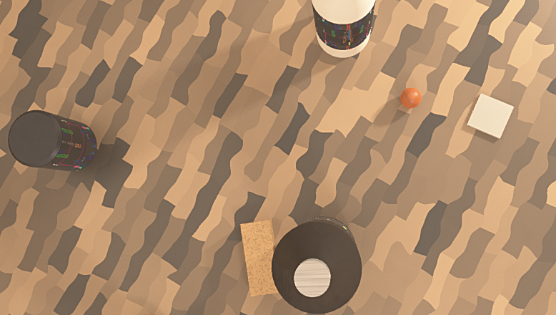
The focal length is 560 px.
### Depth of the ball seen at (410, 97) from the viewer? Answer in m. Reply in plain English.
Roughly 0.747 m from the viewpoint.

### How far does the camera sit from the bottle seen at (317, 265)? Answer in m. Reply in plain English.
About 0.464 m.

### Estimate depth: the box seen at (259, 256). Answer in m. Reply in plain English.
0.757 m, roughly.

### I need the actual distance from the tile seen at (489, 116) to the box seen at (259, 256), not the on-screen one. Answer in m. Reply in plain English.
Straight line: 0.366 m.

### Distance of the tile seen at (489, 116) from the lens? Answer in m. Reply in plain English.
Roughly 0.756 m from the viewpoint.

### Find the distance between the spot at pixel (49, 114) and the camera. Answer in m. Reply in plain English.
About 0.719 m.

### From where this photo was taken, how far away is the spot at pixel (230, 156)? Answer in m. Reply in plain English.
Estimated at 0.797 m.

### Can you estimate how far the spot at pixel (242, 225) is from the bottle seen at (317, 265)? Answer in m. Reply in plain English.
That's roughly 0.309 m.

